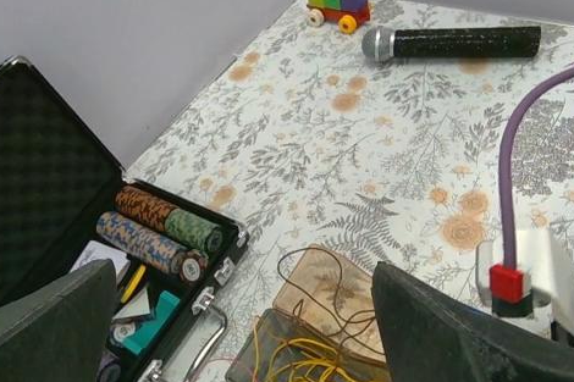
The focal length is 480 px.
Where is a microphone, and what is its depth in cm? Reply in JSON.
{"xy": [384, 45], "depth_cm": 68.2}
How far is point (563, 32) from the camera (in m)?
0.651
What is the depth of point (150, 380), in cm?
49.3
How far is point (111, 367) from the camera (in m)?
0.507
